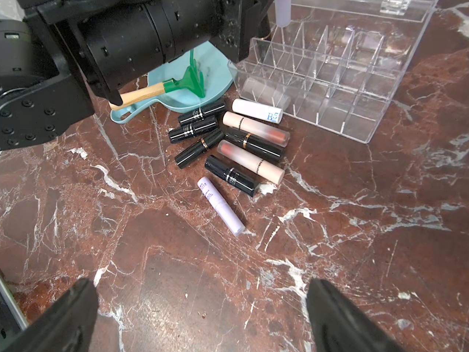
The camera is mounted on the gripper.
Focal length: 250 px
If the beige tube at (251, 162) were mistakenly moved to exactly where the blue dustpan is, would it shift to the right or left?
=> Left.
If a hand at the photo's centre reaches for the organizer at (350, 82), does it go left or right?
=> Right.
To put a marker next to the beige tube on the side farthest from the blue dustpan, should it go on the left or right of the beige tube in the photo?
=> Right.
If this photo were rotated 180 degrees, which side would the organizer at (350, 82) be on, right or left?
=> Left.
If objects in the photo were listed from top to bottom, which of the beige tube or the blue dustpan would come later?
=> The beige tube.
If the photo were a map with north at the top, would the blue dustpan be south of the beige tube?
=> No.
